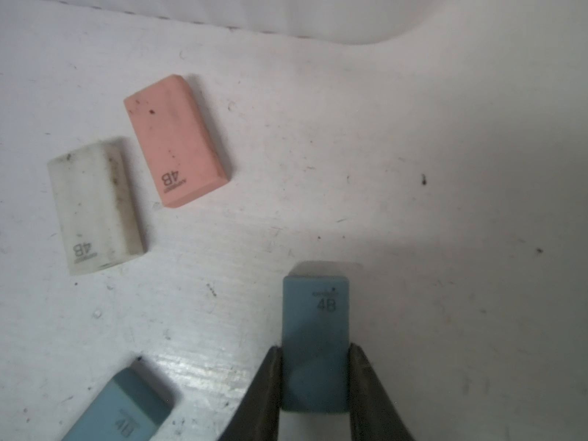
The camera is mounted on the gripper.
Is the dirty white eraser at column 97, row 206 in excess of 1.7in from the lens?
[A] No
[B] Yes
[B] Yes
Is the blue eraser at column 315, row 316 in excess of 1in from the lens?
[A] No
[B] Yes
[B] Yes
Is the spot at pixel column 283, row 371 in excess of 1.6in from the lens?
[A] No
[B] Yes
[B] Yes
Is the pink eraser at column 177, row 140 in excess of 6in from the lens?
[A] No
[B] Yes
[A] No
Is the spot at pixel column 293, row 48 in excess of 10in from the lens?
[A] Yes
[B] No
[B] No
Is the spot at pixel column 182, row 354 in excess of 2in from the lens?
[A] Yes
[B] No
[A] Yes
